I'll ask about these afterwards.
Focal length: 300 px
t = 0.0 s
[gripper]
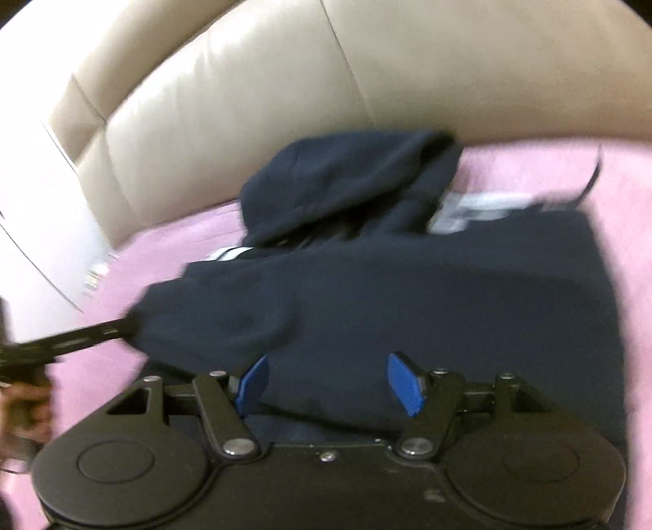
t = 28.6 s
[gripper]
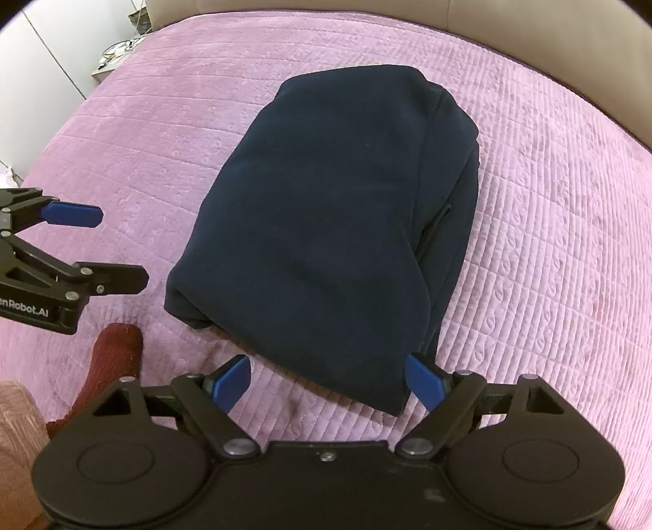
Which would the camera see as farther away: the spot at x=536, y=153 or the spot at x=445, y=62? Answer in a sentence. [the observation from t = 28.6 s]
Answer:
Of the pair the spot at x=536, y=153 and the spot at x=445, y=62, the one farther out is the spot at x=445, y=62.
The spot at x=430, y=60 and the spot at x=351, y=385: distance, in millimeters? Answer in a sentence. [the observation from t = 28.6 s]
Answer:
A string stretched from the spot at x=430, y=60 to the spot at x=351, y=385 would measure 466 mm.
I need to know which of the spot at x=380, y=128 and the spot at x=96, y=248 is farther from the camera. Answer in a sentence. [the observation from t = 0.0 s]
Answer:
For the spot at x=380, y=128 versus the spot at x=96, y=248, the deeper object is the spot at x=96, y=248.
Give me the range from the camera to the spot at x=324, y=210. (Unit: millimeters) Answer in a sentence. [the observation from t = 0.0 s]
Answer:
The depth of the spot at x=324, y=210 is 326 mm.
